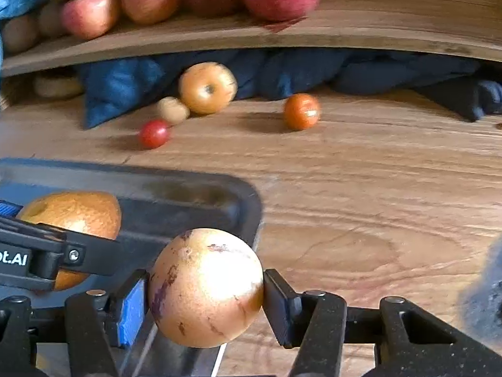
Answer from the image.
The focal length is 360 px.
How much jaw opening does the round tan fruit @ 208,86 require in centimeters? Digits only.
5.1
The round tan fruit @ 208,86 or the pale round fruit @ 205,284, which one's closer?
pale round fruit
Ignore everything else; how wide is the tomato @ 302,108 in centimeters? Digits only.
2.9
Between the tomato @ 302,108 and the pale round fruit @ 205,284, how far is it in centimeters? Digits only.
19.4
